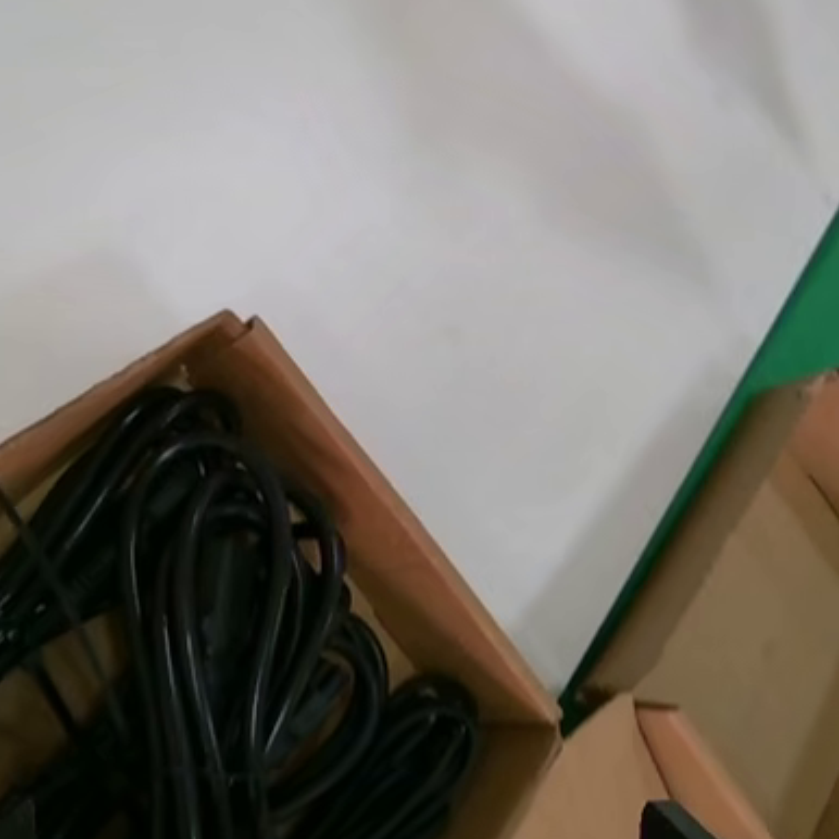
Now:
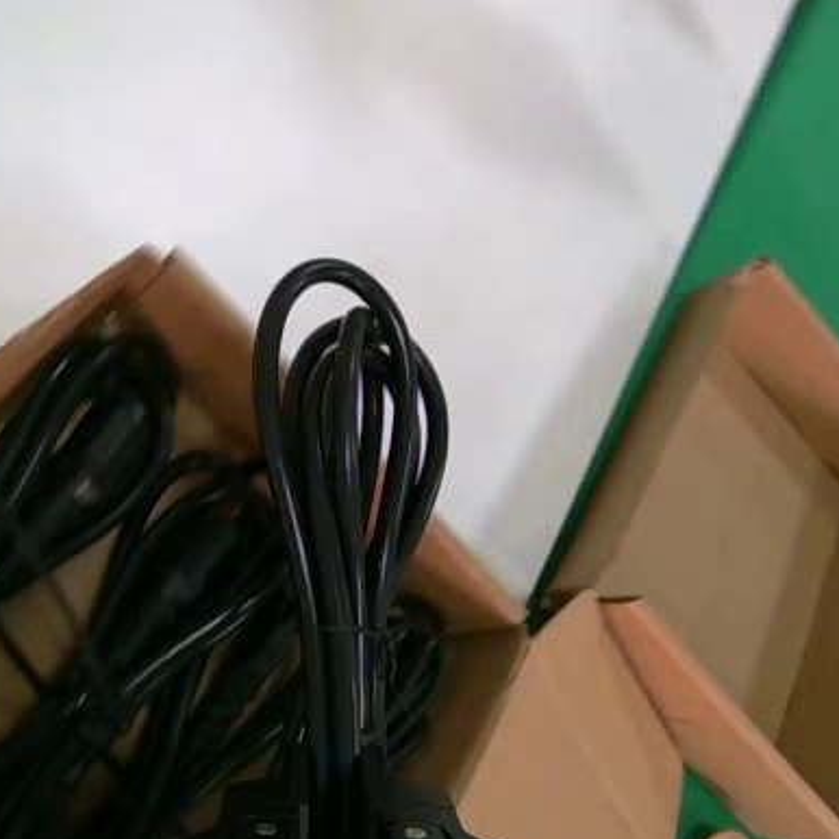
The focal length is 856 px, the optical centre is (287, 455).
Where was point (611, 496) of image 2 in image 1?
[659, 596]
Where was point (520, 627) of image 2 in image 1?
[554, 725]
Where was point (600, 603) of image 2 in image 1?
[637, 707]
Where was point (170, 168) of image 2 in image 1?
[257, 225]
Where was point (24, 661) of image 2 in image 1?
[61, 705]
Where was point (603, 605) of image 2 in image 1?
[639, 710]
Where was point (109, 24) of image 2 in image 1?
[215, 80]
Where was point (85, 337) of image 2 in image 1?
[160, 389]
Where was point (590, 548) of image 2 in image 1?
[631, 648]
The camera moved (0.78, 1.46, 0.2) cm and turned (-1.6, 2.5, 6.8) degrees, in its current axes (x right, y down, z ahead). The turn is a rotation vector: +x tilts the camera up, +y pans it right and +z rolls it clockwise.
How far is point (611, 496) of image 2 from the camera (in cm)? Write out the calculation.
Match in image 1: (659, 596)
Lens distortion: small
Corrected for the turn = (659, 596) rotated by (1.6, -2.5, -6.8) degrees = (627, 527)
Parallax in y = 527 - 496 = 31 px
Pixels from centre = 527 - 455 = 72 px
Depth = (focal length * move down - pixels from centre * move ahead) / parallax = (856 * 1.46 - 72 * 0.2) / 31 = (1249.76 - 14.4) / 31 = 1235.36 / 31 = 39.9 cm
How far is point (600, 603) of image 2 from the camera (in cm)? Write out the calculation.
Match in image 1: (637, 707)
Lens distortion: small
Corrected for the turn = (637, 707) rotated by (1.6, -2.5, -6.8) degrees = (617, 637)
Parallax in y = 637 - 603 = 34 px
Pixels from centre = 637 - 455 = 182 px
Depth = (focal length * move down - pixels from centre * move ahead) / parallax = (856 * 1.46 - 182 * 0.2) / 34 = (1249.76 - 36.4) / 34 = 1213.36 / 34 = 35.7 cm
